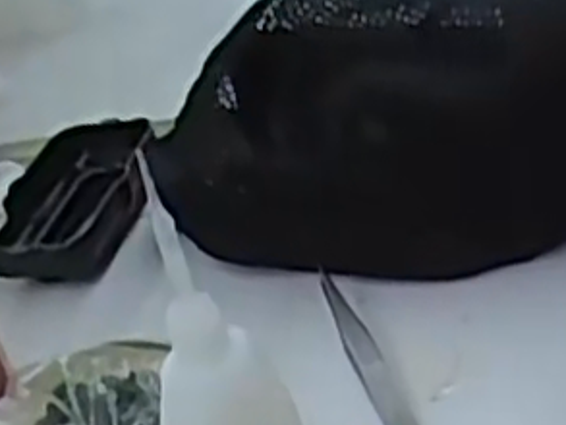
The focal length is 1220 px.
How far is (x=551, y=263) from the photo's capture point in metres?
0.471

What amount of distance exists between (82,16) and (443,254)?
43.6 cm

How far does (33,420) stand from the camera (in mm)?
455

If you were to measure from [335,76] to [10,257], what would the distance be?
15.8 cm

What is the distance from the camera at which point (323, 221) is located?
0.493m

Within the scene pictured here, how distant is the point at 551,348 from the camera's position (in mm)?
419

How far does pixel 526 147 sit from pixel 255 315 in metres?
0.137

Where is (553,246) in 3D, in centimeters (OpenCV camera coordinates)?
(10.8, 1.3, 47.9)

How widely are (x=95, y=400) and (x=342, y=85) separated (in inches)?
5.98

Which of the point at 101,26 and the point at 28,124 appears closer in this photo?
the point at 28,124

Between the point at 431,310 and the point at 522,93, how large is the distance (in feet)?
0.293

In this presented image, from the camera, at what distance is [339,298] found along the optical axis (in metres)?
0.484

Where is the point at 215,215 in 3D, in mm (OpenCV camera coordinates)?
(-27, 2, 511)

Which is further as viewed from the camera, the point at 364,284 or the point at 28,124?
the point at 28,124

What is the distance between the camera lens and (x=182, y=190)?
512 mm

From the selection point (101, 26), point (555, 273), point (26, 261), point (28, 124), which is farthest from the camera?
point (101, 26)

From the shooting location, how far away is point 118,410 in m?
0.429

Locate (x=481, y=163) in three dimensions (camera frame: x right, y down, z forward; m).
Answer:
(0.076, -0.019, 0.462)

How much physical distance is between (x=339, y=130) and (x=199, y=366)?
0.481 ft

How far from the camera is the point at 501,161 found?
461 millimetres

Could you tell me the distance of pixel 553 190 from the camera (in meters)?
0.468

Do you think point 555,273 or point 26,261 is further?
point 26,261

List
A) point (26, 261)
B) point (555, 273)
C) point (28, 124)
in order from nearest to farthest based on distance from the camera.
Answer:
point (555, 273) < point (26, 261) < point (28, 124)
